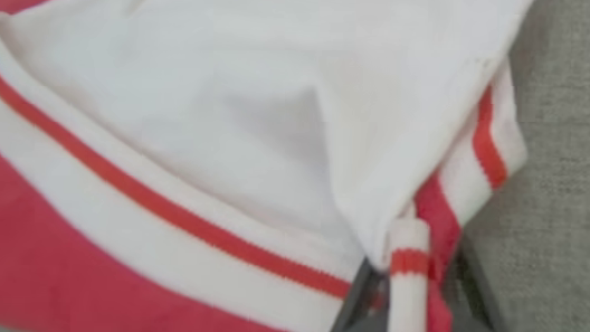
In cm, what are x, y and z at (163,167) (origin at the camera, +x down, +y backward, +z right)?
(0.1, -12.2, -2.6)

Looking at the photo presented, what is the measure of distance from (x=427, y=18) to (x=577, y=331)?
0.072 meters

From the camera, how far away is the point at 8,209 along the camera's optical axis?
0.136 m

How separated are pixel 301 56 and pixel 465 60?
3.4 cm

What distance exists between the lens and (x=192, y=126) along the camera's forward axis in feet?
0.397

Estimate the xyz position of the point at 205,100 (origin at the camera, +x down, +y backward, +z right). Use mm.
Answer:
(-13, -121, -18)

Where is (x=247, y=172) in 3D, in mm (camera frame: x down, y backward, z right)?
(2, -116, -9)

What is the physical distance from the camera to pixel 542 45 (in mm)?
133

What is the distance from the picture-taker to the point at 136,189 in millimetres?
122

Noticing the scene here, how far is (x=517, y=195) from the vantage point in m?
0.109

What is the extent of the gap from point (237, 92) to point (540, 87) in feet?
0.227

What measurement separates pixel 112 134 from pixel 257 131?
1.35 inches

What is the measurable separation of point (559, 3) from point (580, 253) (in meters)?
0.078

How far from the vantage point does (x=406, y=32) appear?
11.8 cm

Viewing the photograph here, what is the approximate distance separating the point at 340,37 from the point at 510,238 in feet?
0.184

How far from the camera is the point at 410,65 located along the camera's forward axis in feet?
0.360

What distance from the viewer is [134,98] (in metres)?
0.131

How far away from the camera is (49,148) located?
0.440 ft
